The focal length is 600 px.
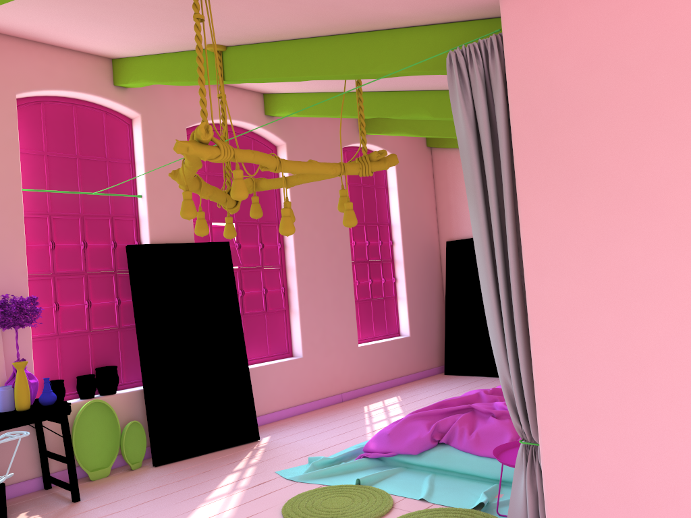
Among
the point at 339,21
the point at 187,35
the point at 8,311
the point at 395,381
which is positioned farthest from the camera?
the point at 395,381

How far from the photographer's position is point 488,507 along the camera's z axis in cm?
409

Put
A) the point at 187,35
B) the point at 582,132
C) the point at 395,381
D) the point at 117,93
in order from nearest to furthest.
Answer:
1. the point at 582,132
2. the point at 187,35
3. the point at 117,93
4. the point at 395,381

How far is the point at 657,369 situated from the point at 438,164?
8.13 metres

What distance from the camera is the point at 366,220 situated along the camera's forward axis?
9.27 meters

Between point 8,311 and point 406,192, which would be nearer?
point 8,311

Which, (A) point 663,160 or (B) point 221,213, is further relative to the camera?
(B) point 221,213

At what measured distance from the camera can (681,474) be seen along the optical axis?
238 cm

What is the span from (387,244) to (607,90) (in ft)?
23.3

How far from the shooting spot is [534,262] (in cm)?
277

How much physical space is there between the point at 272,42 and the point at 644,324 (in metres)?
3.30

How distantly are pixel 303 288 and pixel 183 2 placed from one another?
4.67m

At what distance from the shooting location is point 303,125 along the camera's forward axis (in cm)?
813

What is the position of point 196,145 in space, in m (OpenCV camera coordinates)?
(-0.79, -0.64, 3.18)

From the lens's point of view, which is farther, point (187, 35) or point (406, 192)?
point (406, 192)

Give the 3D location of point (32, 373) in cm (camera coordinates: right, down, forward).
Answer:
(-282, 97, 539)

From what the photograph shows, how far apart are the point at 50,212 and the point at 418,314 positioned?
575 cm

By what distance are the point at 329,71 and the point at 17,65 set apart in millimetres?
3283

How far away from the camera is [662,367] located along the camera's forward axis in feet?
7.92

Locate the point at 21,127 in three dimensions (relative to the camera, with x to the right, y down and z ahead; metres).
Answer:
(-3.08, -1.32, 5.70)

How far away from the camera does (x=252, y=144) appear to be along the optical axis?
25.4 ft

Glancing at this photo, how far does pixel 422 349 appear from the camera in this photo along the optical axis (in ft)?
31.8

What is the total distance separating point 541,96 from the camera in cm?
272
